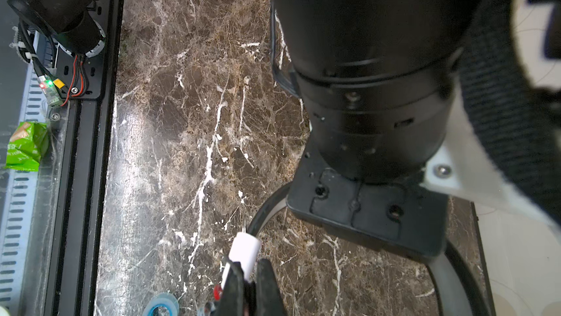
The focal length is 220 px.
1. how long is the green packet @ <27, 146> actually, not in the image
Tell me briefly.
6.6 centimeters.
